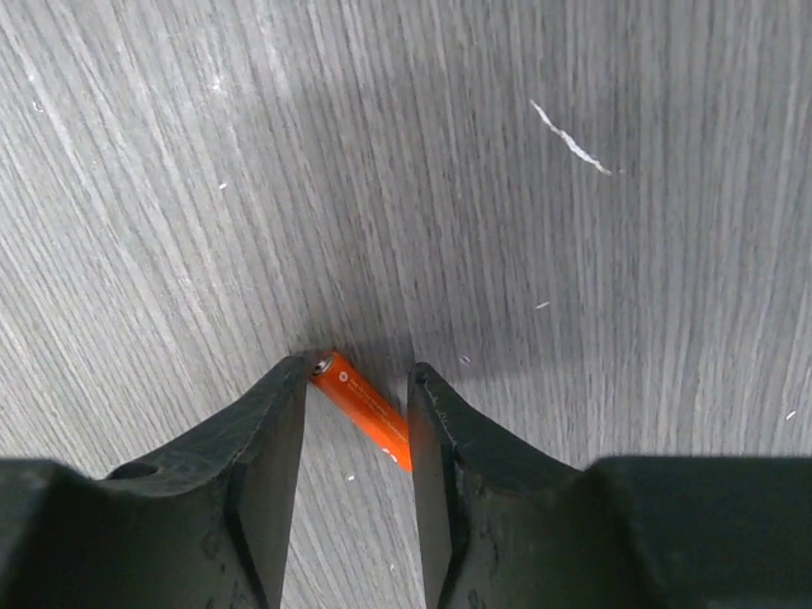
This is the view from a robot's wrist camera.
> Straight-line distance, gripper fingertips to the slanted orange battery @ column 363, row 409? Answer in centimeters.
1.2
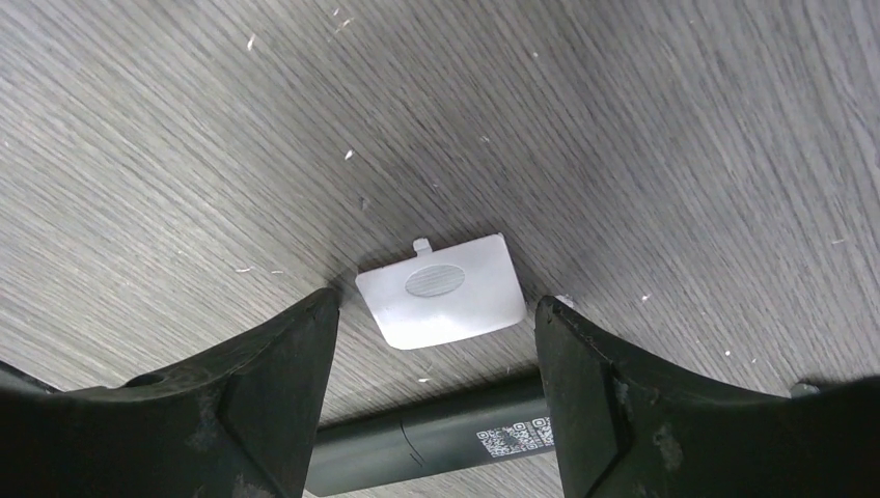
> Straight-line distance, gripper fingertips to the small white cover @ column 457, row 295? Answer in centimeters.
0.9
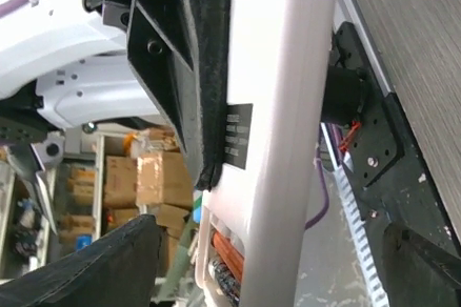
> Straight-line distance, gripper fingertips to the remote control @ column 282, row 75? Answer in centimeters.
5.9
